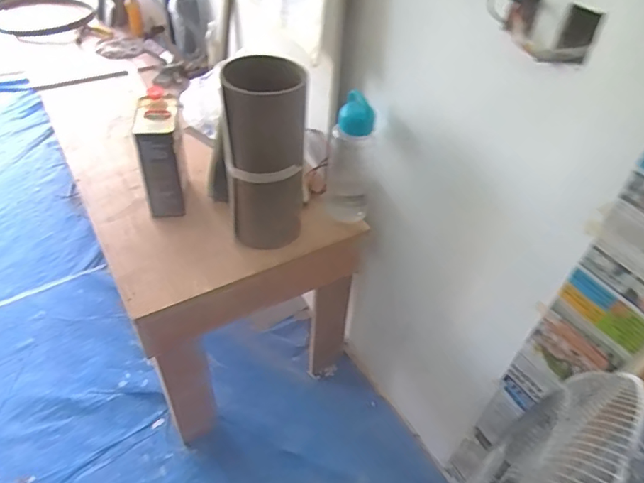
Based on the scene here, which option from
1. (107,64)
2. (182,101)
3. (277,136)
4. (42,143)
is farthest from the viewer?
(42,143)

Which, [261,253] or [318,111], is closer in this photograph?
[261,253]

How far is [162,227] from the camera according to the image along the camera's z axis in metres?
1.184

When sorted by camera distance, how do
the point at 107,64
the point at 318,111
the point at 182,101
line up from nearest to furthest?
the point at 318,111, the point at 182,101, the point at 107,64

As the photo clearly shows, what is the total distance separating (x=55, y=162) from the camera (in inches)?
89.88

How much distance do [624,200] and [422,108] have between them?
498 mm

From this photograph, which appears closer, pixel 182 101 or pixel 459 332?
pixel 459 332

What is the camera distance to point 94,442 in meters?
1.403

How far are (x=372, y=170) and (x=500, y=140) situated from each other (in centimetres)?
30.6

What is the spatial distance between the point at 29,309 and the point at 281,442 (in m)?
1.025

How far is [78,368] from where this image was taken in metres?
1.572

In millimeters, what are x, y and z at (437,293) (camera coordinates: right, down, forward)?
(321, 145, 1345)

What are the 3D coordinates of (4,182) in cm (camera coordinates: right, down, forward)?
(-145.5, -27.1, 221.2)

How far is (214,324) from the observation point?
1.156 meters

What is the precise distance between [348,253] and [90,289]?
1097 mm

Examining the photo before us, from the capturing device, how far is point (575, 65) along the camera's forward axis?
69.6cm

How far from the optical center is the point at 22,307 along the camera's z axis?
1.717 metres

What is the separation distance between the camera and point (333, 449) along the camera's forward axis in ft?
4.753

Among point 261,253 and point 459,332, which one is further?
point 459,332

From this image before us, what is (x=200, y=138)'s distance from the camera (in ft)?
4.831

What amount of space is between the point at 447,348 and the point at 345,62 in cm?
82.3

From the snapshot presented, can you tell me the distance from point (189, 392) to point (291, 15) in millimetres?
944

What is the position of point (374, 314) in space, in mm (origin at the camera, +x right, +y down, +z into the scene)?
(166, 231, 1532)
